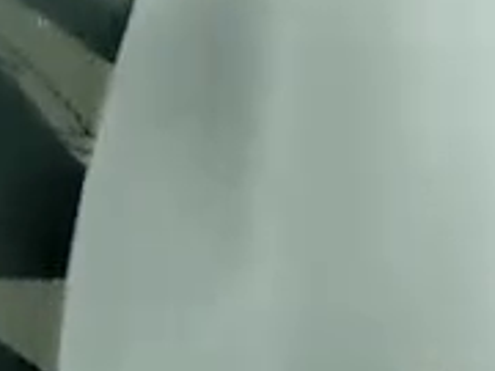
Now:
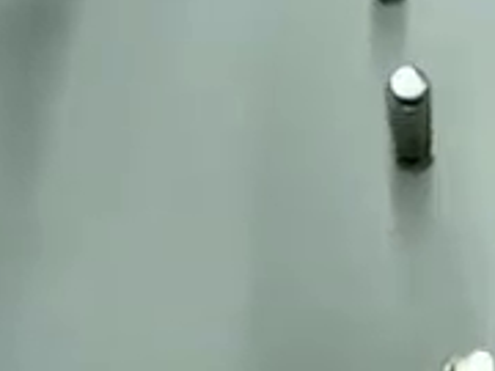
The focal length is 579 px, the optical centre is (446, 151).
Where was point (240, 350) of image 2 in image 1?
[494, 344]
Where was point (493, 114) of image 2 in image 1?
out of view
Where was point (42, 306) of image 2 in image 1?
[263, 314]
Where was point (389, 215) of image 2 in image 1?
out of view
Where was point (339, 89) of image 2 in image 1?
out of view
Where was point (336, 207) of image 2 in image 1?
out of view
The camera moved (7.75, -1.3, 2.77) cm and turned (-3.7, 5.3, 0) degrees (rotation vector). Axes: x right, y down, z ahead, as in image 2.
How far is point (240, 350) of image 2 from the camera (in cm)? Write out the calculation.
In image 1: (494, 344)
Lens distortion: too large to triangulate
Depth ≈ 20.3 cm
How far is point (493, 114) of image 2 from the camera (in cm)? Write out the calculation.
In image 1: out of view, so can't triangulate
Depth ≈ 24.8 cm
